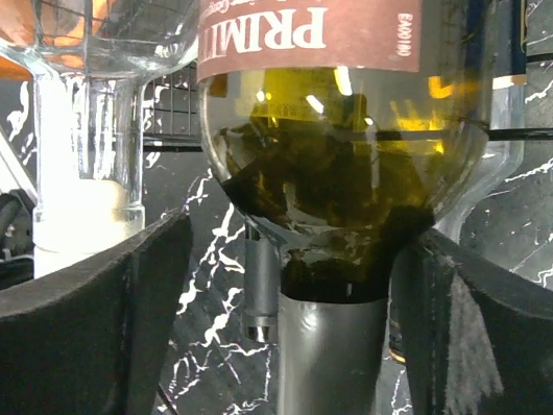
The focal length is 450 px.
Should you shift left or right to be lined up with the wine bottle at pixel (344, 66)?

right

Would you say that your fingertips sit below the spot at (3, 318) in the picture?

no

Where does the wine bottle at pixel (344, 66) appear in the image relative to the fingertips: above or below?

above

